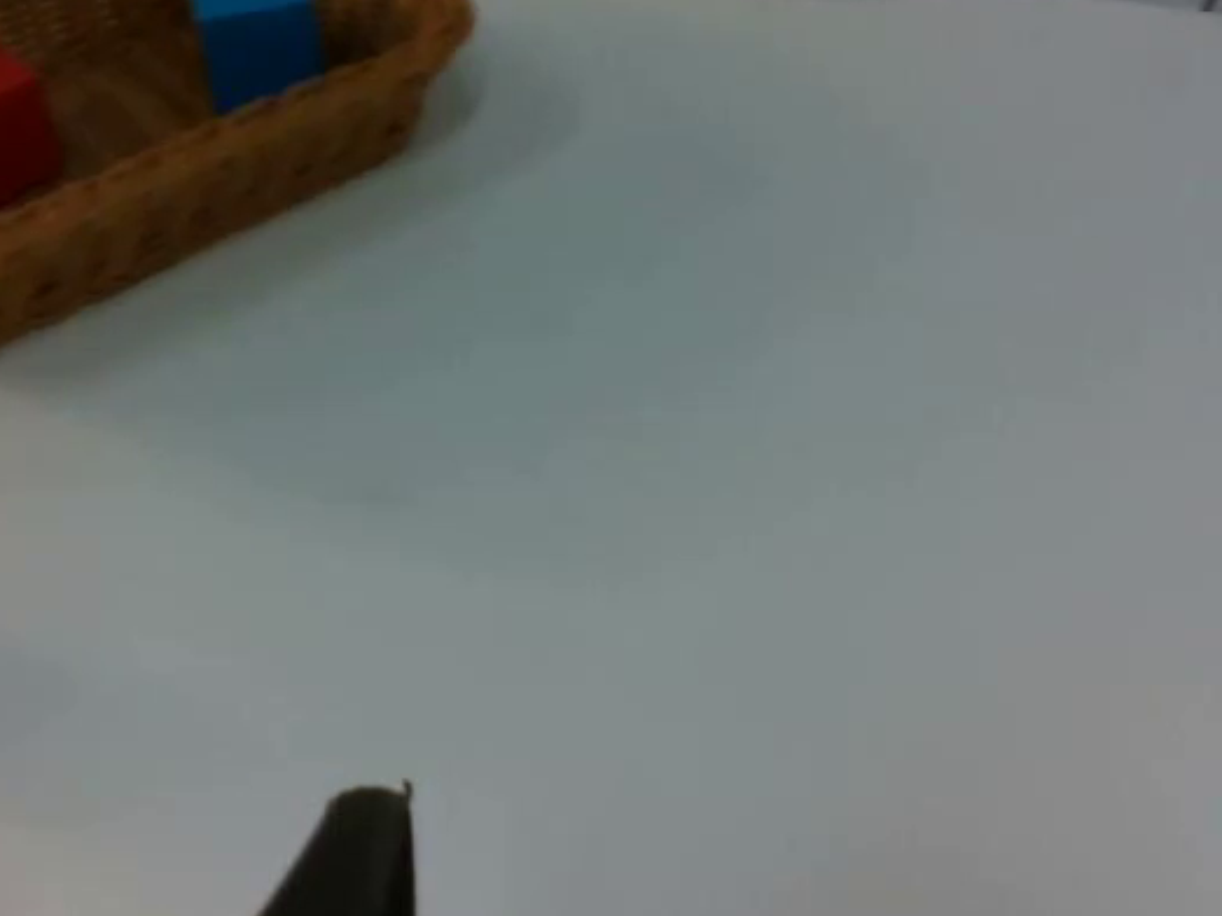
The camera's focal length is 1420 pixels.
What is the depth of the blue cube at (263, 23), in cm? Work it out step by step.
Physical span ≈ 5.0 cm
Opposite edges: (201, 38), (314, 12)
Apparent span = √((314 - 201)² + (38 - 12)²) = 116 px
Depth = focal length · physical span / apparent span = 1420 · 5.0 / 116 = 61.2 cm
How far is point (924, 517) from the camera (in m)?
0.49
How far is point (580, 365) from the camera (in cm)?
54.8
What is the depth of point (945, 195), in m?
0.60
